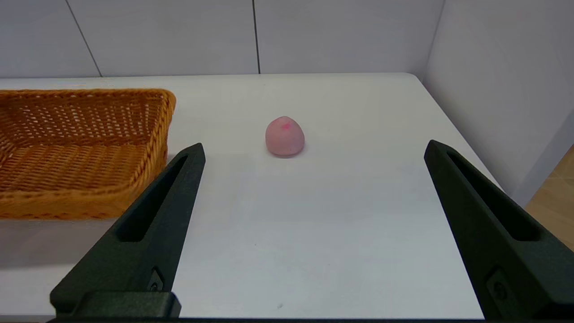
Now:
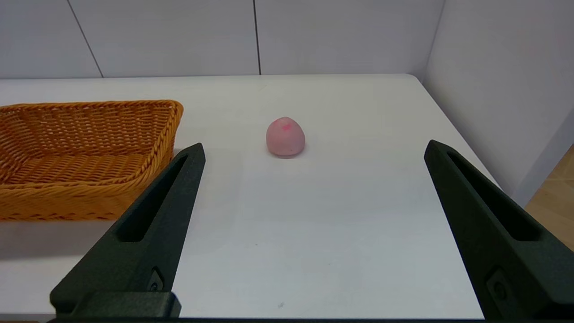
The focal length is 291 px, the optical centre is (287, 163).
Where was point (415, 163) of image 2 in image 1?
[414, 164]
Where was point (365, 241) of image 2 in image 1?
[365, 241]
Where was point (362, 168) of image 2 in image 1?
[362, 168]
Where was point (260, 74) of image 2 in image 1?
[259, 73]
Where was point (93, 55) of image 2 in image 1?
[90, 54]
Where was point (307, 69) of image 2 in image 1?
[306, 68]
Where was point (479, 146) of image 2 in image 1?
[478, 146]
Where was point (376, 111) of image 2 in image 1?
[376, 110]
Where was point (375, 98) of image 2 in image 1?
[374, 97]
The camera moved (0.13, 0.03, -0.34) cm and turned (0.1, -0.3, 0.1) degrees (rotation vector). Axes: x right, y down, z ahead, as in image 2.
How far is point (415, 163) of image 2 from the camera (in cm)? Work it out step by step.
Match in image 1: (414, 164)
Lens distortion: small
With the camera's turn undone = (414, 164) rotated by (-0.1, 0.3, -0.1) degrees = (416, 164)
Shift in x = 416 - 415 = 1 px, too small to triangulate
Estimated depth ≈ 41.5 cm
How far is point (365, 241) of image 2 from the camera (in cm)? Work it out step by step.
Match in image 1: (365, 241)
Lens distortion: small
With the camera's turn undone = (365, 241) rotated by (-0.1, 0.3, -0.1) degrees = (367, 242)
Shift in x = 367 - 365 = 2 px, too small to triangulate
Estimated depth ≈ 31.4 cm
